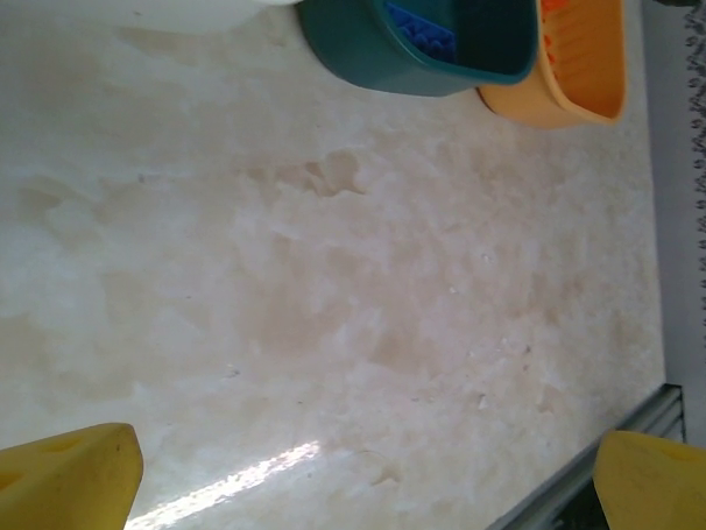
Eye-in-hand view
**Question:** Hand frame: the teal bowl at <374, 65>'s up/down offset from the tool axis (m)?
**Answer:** Jog 0.069 m up.

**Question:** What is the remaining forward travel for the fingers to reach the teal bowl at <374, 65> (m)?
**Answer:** 0.205 m from the fingertips.

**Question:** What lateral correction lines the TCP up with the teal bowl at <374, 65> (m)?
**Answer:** Just about 0.003 m to the right.

